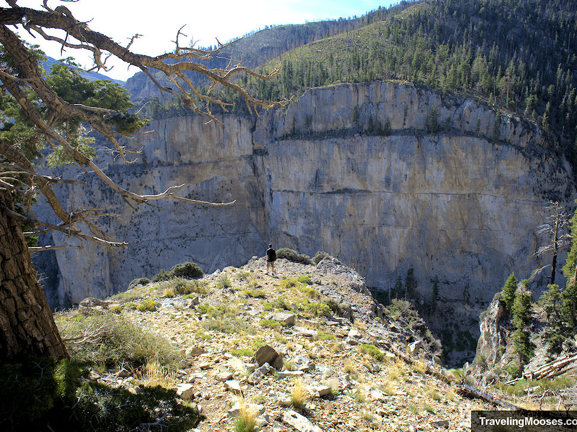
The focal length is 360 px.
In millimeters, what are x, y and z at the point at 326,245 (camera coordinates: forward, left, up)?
(42989, -4617, -3536)

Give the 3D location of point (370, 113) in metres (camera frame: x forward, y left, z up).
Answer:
(40.60, -9.32, 11.68)

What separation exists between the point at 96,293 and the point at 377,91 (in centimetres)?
4393

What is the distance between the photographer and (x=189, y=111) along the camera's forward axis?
5081 cm

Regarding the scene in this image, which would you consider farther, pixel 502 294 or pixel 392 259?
pixel 392 259

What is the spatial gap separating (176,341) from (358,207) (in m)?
36.1

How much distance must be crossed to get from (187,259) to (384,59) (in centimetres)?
3771

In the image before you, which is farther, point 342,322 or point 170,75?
point 342,322

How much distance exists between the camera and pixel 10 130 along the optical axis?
10058mm

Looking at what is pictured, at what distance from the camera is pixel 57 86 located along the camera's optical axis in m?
13.1

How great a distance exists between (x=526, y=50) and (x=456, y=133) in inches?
1049

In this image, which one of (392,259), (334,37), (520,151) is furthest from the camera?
(334,37)

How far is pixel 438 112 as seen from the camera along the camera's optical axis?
37738mm

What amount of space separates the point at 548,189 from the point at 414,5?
176ft

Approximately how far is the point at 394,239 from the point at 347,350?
34.4m

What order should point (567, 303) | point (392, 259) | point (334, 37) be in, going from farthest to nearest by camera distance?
point (334, 37), point (392, 259), point (567, 303)

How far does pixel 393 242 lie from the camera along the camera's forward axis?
4019 cm

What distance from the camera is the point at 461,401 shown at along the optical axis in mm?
5935

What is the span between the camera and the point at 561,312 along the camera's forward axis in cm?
1759

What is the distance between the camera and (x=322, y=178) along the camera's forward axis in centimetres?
4274

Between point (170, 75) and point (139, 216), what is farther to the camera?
point (139, 216)

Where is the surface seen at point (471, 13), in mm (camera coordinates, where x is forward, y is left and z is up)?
(59351, -30318, 33664)

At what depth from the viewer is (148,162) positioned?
5071 cm
